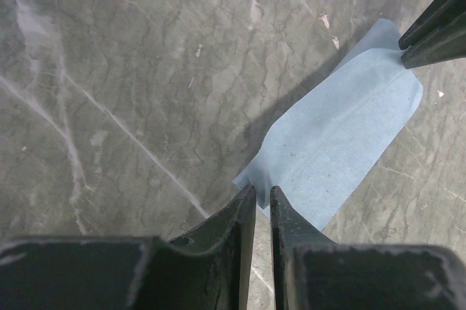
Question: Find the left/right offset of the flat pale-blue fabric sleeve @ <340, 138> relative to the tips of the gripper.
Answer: right by 4.8 centimetres

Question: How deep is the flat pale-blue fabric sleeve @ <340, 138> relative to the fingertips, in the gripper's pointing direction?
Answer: 4.2 centimetres

